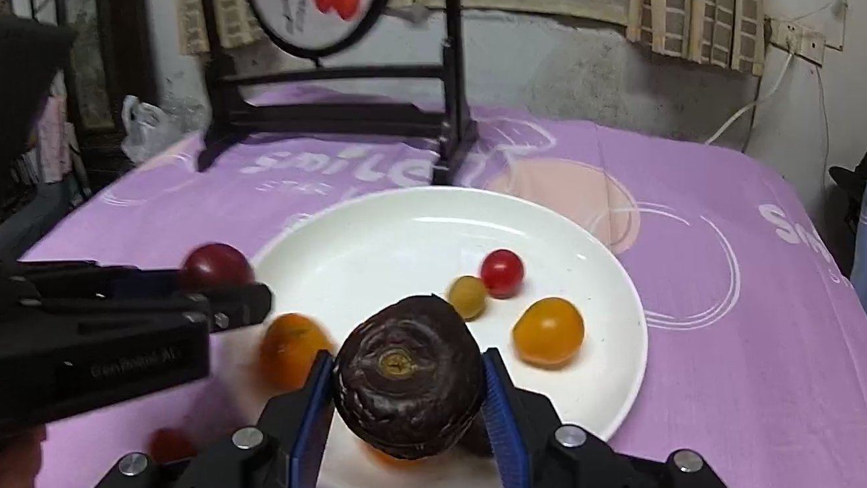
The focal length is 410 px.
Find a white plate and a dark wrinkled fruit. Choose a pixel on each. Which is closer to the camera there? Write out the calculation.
White plate: pixel (374, 250), depth ≈ 31.7 cm
Dark wrinkled fruit: pixel (410, 367), depth ≈ 10.6 cm
Depths: 10.6 < 31.7
Closer to the camera: dark wrinkled fruit
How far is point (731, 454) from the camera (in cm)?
15.2
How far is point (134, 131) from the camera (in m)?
1.026
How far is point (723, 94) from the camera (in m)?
0.736
